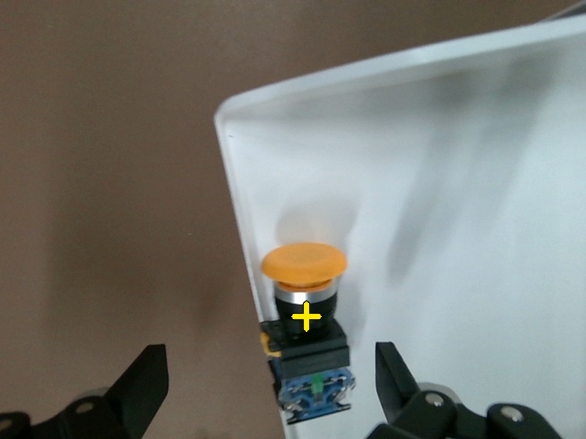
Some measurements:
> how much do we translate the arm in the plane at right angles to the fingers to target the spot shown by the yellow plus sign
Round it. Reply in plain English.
2 cm to the right and 2 cm up.
